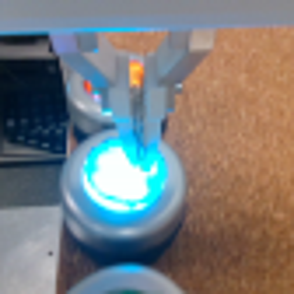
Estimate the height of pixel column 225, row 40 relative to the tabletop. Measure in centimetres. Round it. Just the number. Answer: 0
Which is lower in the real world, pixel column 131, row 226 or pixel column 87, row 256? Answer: pixel column 87, row 256
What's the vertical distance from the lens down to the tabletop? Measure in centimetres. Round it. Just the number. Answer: 20
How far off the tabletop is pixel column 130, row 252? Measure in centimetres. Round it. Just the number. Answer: 2
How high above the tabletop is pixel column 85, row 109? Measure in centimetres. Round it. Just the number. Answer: 3
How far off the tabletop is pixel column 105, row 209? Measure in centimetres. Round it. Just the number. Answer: 4
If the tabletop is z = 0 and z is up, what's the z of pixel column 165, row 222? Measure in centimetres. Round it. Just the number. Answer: 3
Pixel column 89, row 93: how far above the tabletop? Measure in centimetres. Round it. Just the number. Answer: 4
